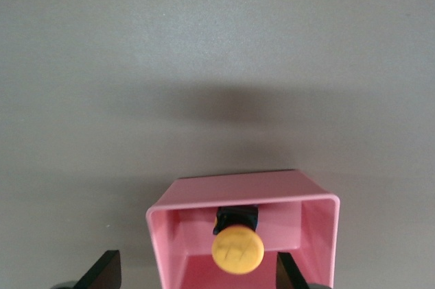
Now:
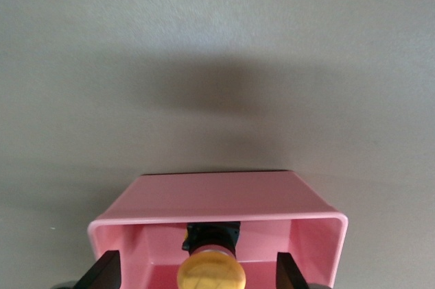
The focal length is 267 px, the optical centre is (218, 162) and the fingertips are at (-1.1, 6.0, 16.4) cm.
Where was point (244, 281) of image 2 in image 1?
[263, 250]
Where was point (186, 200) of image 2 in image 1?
[215, 192]
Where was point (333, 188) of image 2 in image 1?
[334, 183]
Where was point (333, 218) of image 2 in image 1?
[327, 199]
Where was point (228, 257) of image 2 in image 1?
[249, 231]
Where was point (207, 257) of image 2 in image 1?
[234, 230]
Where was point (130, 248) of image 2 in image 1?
[171, 236]
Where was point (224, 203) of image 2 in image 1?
[243, 192]
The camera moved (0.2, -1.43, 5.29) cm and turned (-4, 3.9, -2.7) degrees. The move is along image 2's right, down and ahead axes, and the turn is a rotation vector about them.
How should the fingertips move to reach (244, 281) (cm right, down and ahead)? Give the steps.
Match in image 1: (263, 250)
Lens distortion: small
Without the rotation = (263, 250) rotated by (4, -3.9, 2.7) degrees = (240, 231)
Disparity in y = 231 - 281 = -50 px
Pixels from centre = 231 - 162 = 69 px
Depth = (focal length * move down - pixels from centre * move ahead) / disparity = (267 * (-1.43) - 69 * 5.29) / (-50) = (-381.81 - 365.01) / (-50) = -746.82 / (-50) = 14.9 cm
Right of the camera ≈ 1.5 cm
Down from the camera ≈ 6.8 cm
From the fingertips = (right, down, depth) - fingertips = (1.5, 6.8, 14.9) - (-1.1, 6.0, 16.4) = (2.6, 0.8, -1.5) cm
Between the fingers? maybe
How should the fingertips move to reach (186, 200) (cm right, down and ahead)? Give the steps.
Match in image 1: (215, 192)
Lens distortion: small
Without the rotation = (215, 192) rotated by (4, -3.9, 2.7) degrees = (196, 173)
Disparity in y = 173 - 200 = -27 px
Pixels from centre = 173 - 162 = 11 px
Depth = (focal length * move down - pixels from centre * move ahead) / disparity = (267 * (-1.43) - 11 * 5.29) / (-27) = (-381.81 - 58.19) / (-27) = -440 / (-27) = 16.3 cm
Right of the camera = (x - centre x) * depth / focal length = (186 - 218) * 16.3 / 267 = -2.0 cm
Down from the camera = (y - centre y) * depth / focal length = (200 - 162) * 16.3 / 267 = 2.3 cm
From the fingertips = (right, down, depth) - fingertips = (-2.0, 2.3, 16.3) - (-1.1, 6.0, 16.4) = (-0.9, -3.7, -0.1) cm
Between the fingers? no
